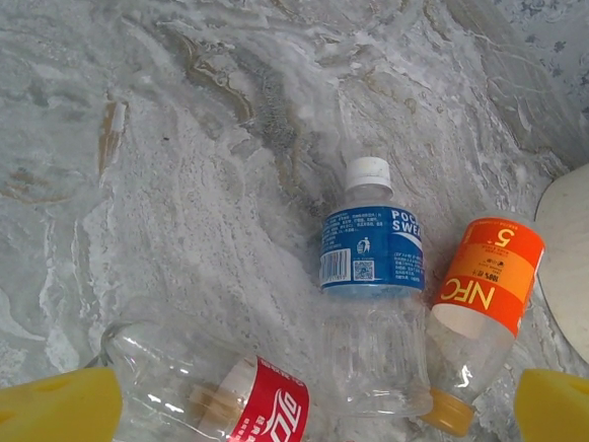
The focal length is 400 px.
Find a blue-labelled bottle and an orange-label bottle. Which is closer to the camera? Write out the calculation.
Blue-labelled bottle: pixel (372, 253), depth ~ 22.8 cm
Orange-label bottle: pixel (492, 272), depth ~ 27.0 cm
Compare the depths: 22.8 < 27.0
Answer: blue-labelled bottle
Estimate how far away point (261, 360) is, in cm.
20.0
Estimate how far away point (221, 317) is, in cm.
24.0
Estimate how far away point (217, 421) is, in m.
0.174
